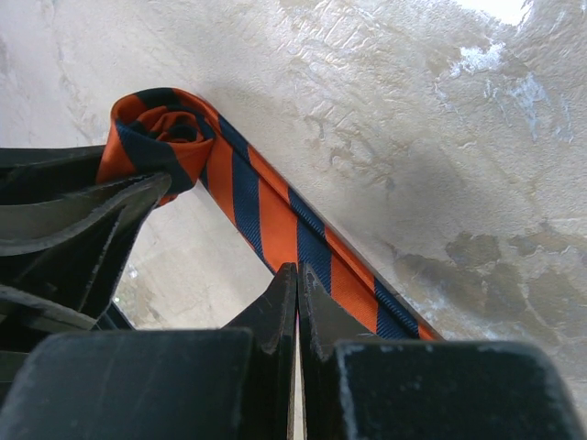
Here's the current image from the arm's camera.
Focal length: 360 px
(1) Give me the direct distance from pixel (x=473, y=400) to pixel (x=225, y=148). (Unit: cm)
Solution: The distance is about 18.7 centimeters.
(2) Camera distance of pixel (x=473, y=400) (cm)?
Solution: Approximately 3.0 centimeters.
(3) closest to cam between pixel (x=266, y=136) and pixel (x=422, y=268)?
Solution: Pixel (x=422, y=268) is nearer.
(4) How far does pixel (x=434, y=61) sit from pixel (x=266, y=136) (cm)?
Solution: Around 8.9 centimeters, point to point.
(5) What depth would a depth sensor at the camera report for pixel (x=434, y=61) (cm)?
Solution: Close to 13.0 centimeters.
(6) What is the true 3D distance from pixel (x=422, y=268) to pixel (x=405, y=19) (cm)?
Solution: Straight line: 9.9 centimeters.
